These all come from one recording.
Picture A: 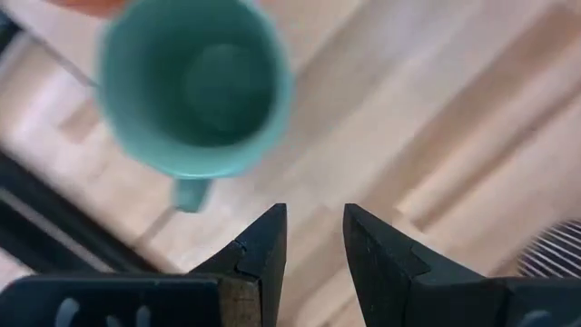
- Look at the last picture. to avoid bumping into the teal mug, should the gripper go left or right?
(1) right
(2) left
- (1) right
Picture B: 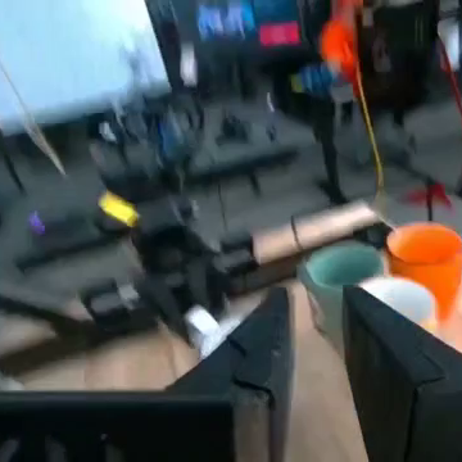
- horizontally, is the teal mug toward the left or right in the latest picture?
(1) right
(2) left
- (1) right
